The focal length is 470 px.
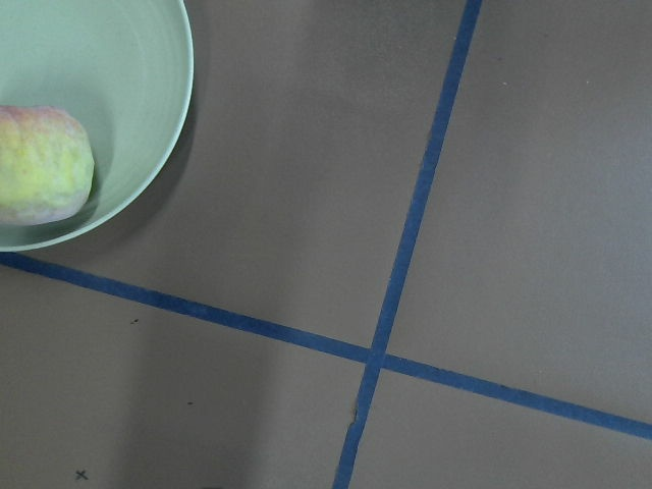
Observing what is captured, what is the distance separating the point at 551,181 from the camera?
1.038 ft

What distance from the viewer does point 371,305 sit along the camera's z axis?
1.029ft

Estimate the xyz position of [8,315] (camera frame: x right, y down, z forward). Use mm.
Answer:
(-210, 48, 310)

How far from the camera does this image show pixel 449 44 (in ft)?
1.038

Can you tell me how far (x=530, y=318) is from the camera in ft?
1.035

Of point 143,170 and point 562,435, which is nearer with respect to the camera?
point 143,170

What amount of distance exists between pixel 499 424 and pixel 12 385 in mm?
324

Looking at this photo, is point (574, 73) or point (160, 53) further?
point (574, 73)

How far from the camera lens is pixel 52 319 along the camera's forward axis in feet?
1.018

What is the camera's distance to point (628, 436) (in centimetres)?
31.5

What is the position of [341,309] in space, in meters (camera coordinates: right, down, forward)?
(0.010, 0.044, 0.313)

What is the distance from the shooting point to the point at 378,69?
31.5cm

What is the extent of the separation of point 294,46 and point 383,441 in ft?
0.886

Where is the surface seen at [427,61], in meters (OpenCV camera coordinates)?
(0.067, -0.122, 0.316)

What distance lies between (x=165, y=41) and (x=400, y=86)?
0.153 metres

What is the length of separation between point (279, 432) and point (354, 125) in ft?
0.688

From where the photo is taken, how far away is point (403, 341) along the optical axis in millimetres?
314

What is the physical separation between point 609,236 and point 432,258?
0.121 metres

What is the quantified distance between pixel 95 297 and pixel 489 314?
26.2 centimetres

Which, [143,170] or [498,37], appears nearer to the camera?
[143,170]

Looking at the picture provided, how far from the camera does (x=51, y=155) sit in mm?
251
